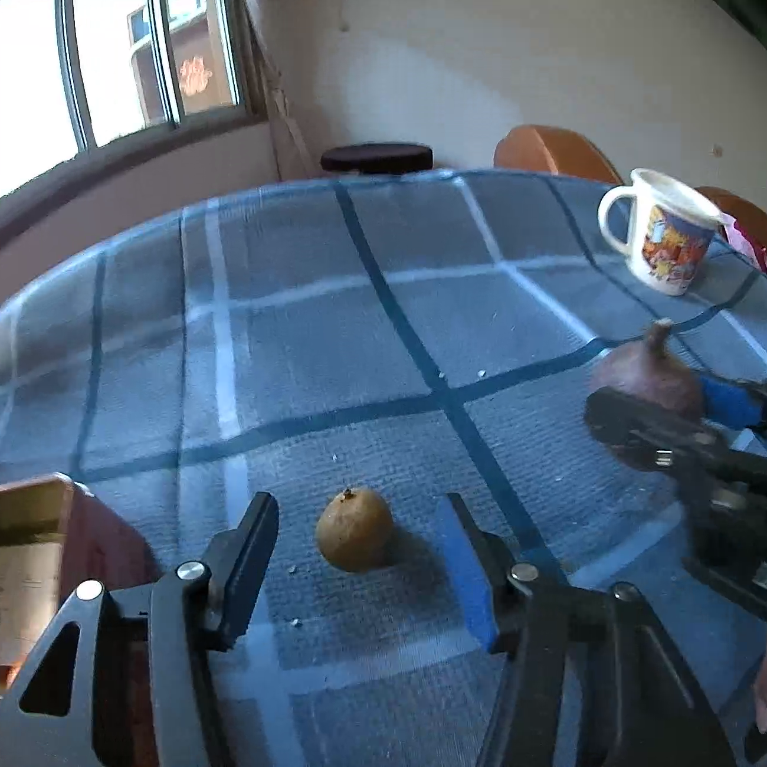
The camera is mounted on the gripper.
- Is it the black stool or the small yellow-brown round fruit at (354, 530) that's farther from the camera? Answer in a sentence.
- Depth comparison of the black stool and the small yellow-brown round fruit at (354, 530): the farther is the black stool.
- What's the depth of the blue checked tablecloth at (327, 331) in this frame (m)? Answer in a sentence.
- Along the camera's viewing axis, the blue checked tablecloth is 0.201 metres out.
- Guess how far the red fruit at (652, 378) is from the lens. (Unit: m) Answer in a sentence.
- From where the picture was taken, the red fruit at (652, 378) is about 0.088 metres away.
